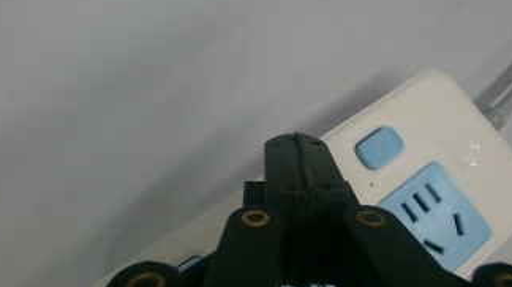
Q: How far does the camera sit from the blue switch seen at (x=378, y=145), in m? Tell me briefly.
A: The blue switch seen at (x=378, y=145) appears at a camera distance of 0.130 m.
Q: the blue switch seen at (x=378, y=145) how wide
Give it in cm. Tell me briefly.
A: The blue switch seen at (x=378, y=145) is approximately 1.2 cm in width.
